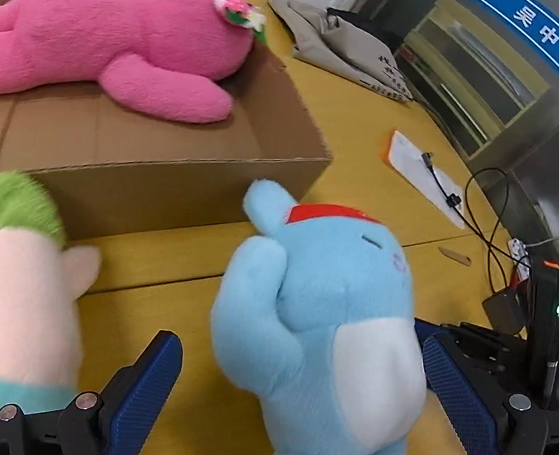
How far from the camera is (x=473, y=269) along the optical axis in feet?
1.52

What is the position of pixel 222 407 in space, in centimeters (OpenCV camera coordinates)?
(-4.5, 13.4, 20.9)

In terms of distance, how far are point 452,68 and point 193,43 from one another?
76.6cm

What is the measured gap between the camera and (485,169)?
689 millimetres

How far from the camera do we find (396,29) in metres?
0.87

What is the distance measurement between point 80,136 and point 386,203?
0.40m

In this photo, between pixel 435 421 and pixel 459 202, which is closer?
pixel 435 421

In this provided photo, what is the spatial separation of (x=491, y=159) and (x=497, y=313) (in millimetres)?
463

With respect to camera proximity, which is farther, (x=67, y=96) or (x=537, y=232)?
(x=537, y=232)

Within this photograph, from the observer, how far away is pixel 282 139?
31.5 cm

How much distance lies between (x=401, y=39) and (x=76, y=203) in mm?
1047

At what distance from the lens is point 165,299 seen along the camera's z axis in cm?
23.9

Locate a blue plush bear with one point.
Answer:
(323, 337)

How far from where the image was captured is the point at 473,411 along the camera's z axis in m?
0.06

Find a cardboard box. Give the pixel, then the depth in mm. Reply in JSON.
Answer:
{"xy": [111, 177], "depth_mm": 185}

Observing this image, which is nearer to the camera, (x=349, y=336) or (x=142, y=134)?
(x=349, y=336)

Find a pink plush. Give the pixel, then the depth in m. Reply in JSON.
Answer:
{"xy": [111, 41], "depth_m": 0.256}

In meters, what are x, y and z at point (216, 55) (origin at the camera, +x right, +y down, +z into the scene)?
(-0.072, -0.188, 0.304)

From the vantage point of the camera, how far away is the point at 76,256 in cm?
17.8

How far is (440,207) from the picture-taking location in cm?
50.7
